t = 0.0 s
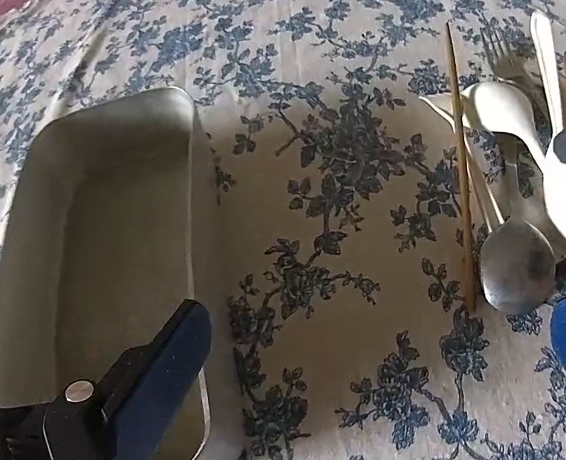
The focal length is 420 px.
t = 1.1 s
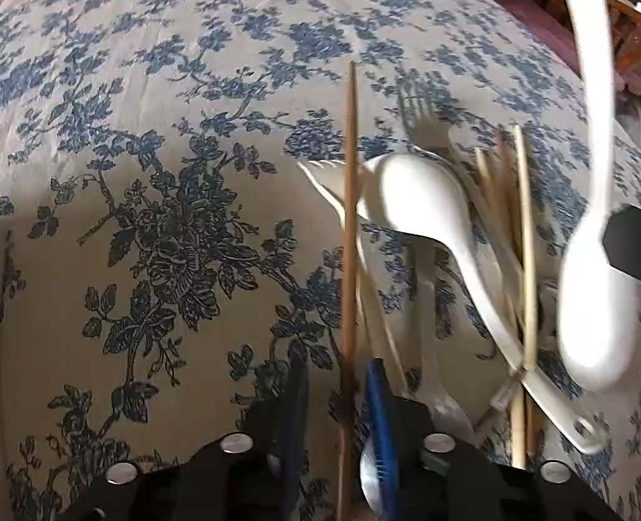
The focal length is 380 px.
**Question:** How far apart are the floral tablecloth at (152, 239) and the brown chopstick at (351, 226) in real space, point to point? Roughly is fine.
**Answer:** 8 cm

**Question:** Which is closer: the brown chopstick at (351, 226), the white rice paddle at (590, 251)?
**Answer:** the white rice paddle

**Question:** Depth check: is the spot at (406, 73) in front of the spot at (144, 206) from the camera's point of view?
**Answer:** no

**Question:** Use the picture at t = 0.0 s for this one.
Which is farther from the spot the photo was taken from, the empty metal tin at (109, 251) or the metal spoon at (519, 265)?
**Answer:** the empty metal tin

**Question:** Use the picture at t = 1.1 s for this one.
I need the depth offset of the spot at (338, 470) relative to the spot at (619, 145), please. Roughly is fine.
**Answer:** -18 cm

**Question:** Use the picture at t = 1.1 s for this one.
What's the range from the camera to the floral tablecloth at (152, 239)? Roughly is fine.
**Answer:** 15 cm

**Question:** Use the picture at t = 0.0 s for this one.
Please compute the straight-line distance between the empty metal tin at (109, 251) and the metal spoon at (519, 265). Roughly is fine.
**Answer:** 24 cm

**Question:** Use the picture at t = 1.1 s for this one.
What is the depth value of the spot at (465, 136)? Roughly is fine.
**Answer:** 23 cm

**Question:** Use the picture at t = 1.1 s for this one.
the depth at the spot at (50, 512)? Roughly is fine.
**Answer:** 9 cm

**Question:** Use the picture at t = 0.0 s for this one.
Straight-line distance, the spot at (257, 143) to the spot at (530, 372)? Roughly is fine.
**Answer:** 22 cm

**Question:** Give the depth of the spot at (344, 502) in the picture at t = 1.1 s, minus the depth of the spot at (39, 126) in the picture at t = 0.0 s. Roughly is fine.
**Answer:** -23 cm

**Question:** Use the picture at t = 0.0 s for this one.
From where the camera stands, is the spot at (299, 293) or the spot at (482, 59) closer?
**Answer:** the spot at (299, 293)

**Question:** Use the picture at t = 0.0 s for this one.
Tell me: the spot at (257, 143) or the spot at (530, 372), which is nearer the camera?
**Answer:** the spot at (530, 372)

